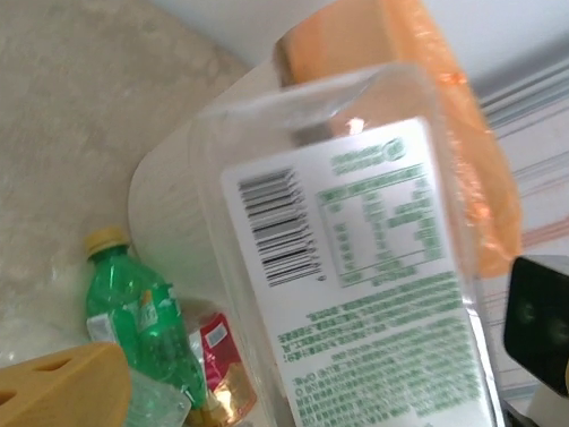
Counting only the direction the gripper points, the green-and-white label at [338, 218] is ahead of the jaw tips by 3.3cm.
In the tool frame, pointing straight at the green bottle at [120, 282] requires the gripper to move down.
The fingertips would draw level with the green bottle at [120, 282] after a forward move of 20.8cm.
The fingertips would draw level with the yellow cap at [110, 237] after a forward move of 23.4cm.
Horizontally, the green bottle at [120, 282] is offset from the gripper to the left.
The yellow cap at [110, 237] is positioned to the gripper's left.
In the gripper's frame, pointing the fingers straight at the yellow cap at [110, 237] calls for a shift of 18.9cm to the left and 11.3cm down.
